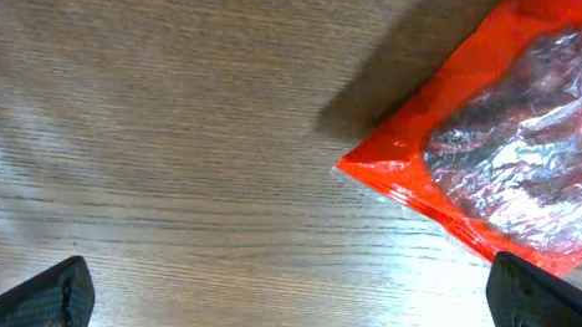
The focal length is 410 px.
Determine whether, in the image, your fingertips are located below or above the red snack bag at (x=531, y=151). below
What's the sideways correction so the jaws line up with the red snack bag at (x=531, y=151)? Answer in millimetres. 83 millimetres to the right
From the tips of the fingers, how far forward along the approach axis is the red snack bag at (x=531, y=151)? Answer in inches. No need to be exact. around 2 inches
